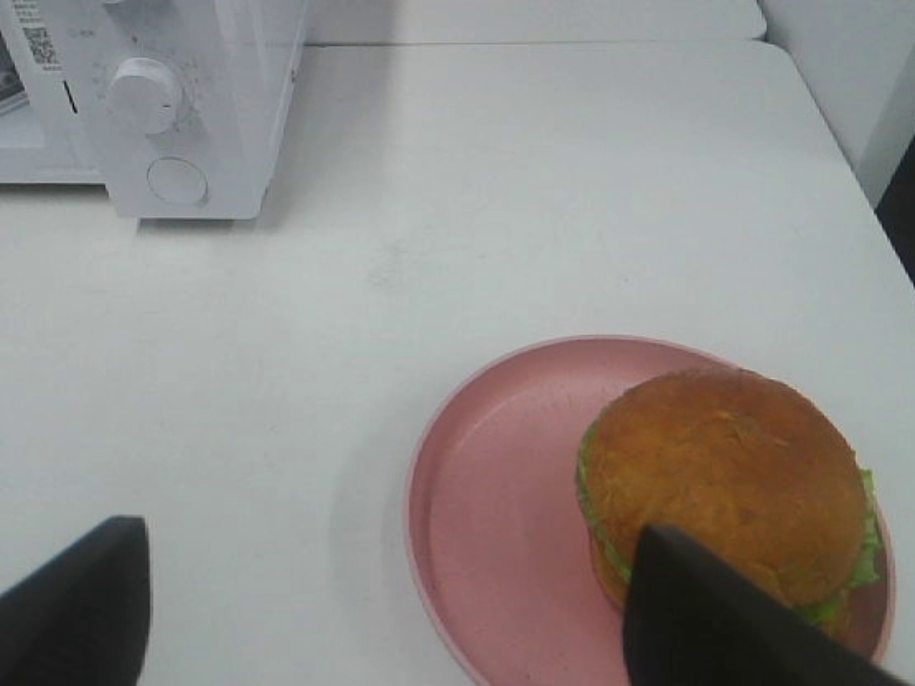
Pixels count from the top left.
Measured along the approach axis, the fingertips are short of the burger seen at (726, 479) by 145 millimeters.
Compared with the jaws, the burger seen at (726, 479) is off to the right.
